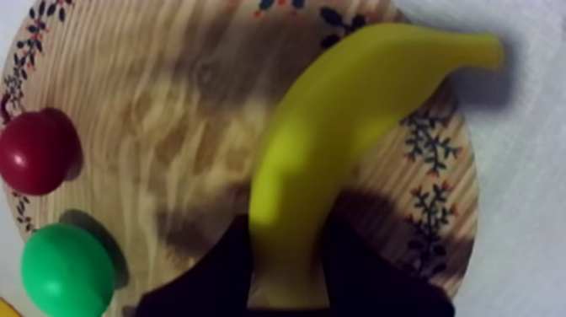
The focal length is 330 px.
**Need to know the nearer one: the spot at pixel x=468, y=117 or the spot at pixel x=180, y=103. Answer in a sentence.**
It's the spot at pixel x=468, y=117.

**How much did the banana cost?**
The photo can't tell us what it cost.

**How much distance separates the camera from the round wooden board near x=168, y=126? Tell me briefly.**
Somewhere near 16.3 centimetres.

**Estimate, in the real 3D scene, the distance from the spot at pixel x=551, y=227 to the point near x=66, y=268. Answer in a sentence.**
The distance is about 28.3 centimetres.

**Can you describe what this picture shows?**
A yellow banana is at the dark jaws of a gripper above a round, patterned board, with a red fruit-like object and a smooth green object to the left on a pale surface.

**Need depth of the point near x=66, y=268 from the camera. Answer in a sentence.**
It's 15.0 centimetres away.

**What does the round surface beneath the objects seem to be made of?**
It seems to be made of wood, judging by its visible grain.

